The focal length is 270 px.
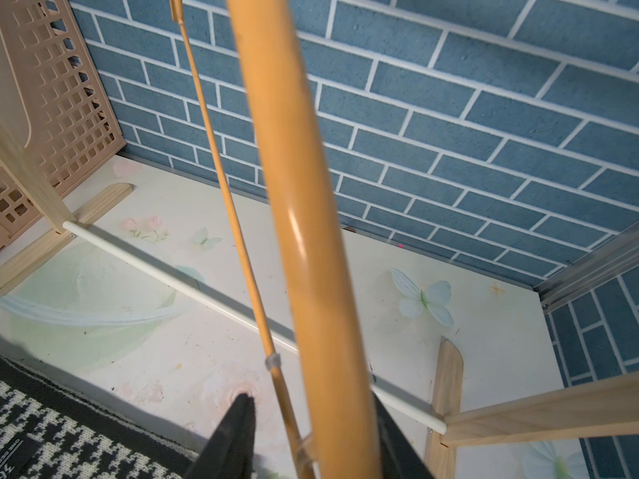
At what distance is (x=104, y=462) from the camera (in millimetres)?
242

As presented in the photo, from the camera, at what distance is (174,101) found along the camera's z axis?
1.461 ft

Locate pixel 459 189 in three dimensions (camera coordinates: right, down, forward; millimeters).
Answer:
(217, -71, 441)

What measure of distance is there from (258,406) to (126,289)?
24.3 cm

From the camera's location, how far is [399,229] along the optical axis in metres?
0.528

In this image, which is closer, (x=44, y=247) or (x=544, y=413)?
(x=544, y=413)

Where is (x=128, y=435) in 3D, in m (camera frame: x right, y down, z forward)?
(-0.199, 0.190, 0.258)

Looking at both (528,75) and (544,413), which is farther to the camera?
(528,75)

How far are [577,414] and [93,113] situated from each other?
707 millimetres

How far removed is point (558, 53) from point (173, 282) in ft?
1.694

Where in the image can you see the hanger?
(284,166)

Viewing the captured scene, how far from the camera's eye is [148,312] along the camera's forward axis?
35.4cm

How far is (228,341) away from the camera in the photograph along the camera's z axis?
355 millimetres

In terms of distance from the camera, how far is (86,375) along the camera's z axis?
0.969 ft

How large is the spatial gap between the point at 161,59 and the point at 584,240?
0.710 meters

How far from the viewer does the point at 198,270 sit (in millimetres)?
407

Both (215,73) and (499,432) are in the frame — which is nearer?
(499,432)

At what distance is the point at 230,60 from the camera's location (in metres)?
0.383
